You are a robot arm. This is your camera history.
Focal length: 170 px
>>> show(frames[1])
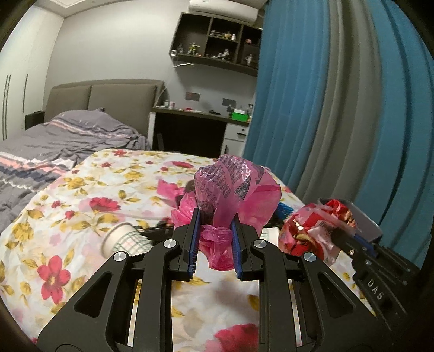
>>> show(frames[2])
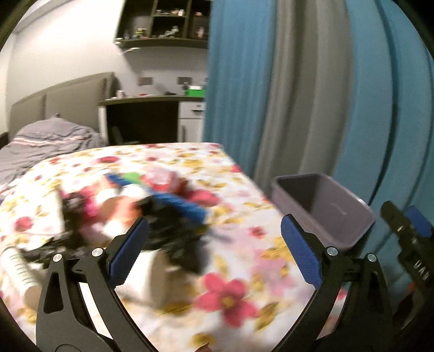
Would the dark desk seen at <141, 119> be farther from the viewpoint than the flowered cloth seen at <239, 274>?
Yes.
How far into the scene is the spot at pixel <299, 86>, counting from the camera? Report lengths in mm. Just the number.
412
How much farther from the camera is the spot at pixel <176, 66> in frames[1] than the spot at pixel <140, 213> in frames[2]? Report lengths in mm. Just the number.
1380
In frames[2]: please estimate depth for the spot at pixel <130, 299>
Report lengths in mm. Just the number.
135
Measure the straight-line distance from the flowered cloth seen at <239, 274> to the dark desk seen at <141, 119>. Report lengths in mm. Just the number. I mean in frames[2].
1582
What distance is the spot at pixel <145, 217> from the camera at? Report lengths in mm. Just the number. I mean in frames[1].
315
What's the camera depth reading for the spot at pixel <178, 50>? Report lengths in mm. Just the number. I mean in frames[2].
1483
